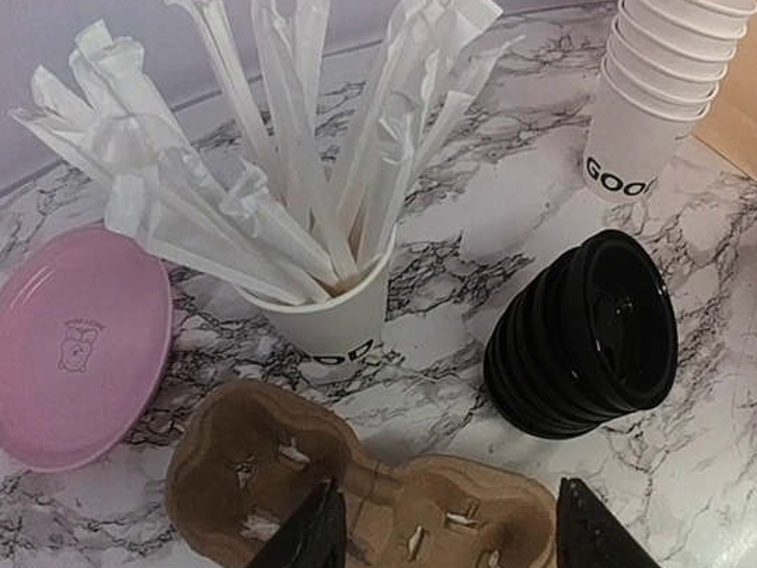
If your gaze crosses the photo side to side and lands on the top cup earlier than the brown pulp cup carrier, which edge is it heading toward, right or left?
=> left
Does moving the brown pulp cup carrier a short way to the right in the image take it farther from the top cup?
=> no
